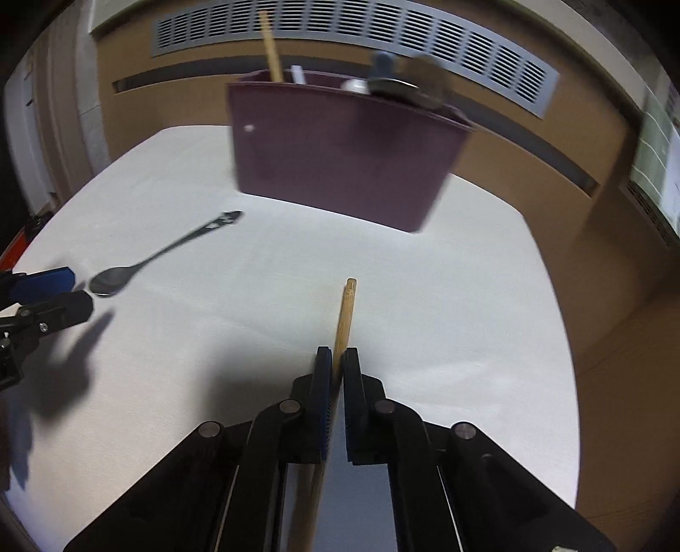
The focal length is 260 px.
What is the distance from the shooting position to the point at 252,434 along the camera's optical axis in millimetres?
63

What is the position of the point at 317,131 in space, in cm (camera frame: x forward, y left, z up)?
(15.9, 1.5, 11.0)

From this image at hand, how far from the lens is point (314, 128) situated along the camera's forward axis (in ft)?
0.518

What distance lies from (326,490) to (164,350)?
4.50 inches

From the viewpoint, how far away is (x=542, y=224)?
310 millimetres

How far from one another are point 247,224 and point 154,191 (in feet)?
0.419

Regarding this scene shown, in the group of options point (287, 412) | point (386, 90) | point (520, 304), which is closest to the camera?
point (287, 412)

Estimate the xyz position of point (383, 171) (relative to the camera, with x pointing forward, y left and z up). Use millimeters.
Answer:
(176, -33, 85)

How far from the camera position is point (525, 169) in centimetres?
26.2

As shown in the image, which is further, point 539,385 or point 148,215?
point 148,215

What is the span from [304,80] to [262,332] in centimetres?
21.5

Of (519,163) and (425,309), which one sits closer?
(425,309)

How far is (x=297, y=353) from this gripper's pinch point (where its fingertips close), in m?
0.026

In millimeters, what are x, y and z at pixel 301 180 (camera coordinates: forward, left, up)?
(196, 30, 86)

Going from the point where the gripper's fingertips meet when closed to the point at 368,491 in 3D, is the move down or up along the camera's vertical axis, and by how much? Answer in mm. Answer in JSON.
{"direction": "down", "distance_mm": 63}

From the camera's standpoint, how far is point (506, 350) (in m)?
0.160

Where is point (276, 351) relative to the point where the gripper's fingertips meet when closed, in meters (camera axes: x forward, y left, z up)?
(0.008, 0.035, 0.002)

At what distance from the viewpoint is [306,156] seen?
17.8cm

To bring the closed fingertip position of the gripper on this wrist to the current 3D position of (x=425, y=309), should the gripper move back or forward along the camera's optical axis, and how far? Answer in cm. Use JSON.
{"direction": "forward", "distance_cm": 4.1}

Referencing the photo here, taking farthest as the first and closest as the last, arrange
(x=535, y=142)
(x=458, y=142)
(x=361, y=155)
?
(x=535, y=142) > (x=361, y=155) > (x=458, y=142)

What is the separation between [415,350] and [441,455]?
0.295 feet

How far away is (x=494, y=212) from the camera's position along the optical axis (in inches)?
10.87

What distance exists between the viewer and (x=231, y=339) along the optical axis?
0.448 feet

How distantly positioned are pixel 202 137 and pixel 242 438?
0.376 m

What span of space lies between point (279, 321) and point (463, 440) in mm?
116

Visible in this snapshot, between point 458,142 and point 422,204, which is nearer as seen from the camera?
point 458,142

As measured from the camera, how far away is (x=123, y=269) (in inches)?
5.81
